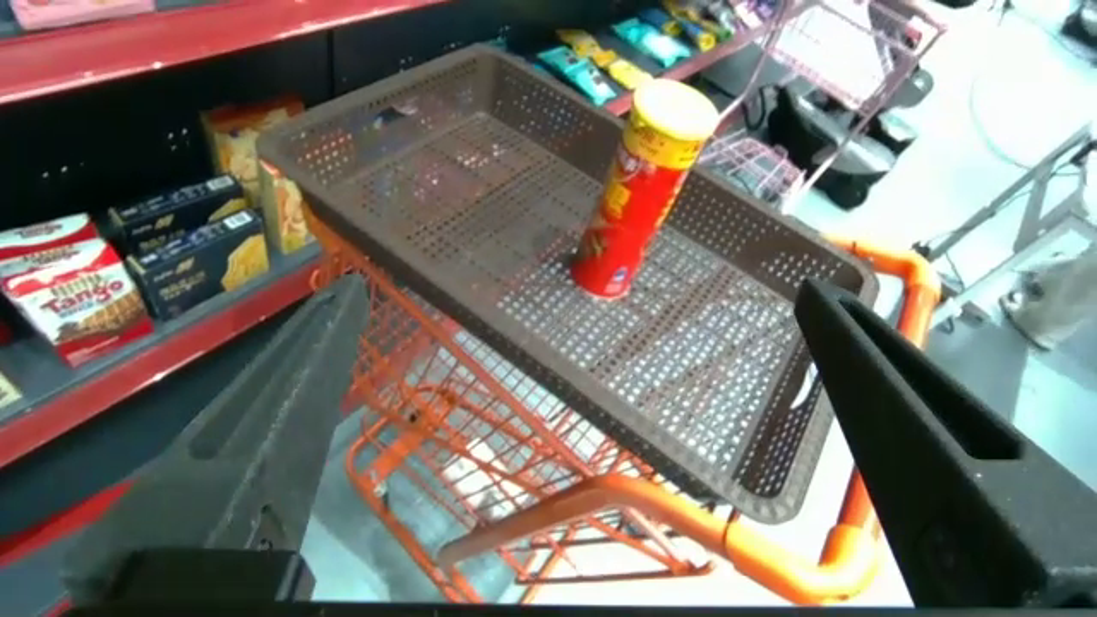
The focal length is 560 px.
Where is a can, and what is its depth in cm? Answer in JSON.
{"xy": [672, 119], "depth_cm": 42.4}
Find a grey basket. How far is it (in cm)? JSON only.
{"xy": [448, 163], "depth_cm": 64.0}
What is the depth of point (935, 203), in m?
2.39
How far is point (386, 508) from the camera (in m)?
1.02
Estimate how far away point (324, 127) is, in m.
0.54
